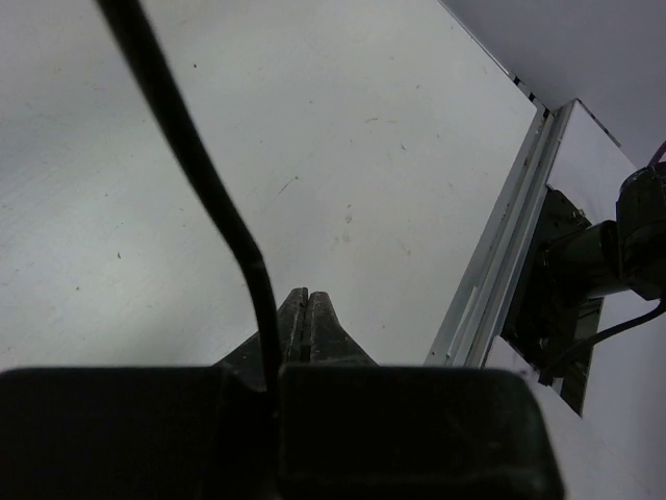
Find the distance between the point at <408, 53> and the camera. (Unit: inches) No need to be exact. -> About 16 inches.
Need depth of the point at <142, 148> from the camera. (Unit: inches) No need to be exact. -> About 10 inches.
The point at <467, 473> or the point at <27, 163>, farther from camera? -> The point at <27, 163>.
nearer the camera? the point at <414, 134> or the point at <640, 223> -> The point at <640, 223>.
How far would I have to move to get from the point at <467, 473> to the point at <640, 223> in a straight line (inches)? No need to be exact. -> About 13 inches.
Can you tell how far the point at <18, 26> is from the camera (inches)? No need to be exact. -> About 9 inches.
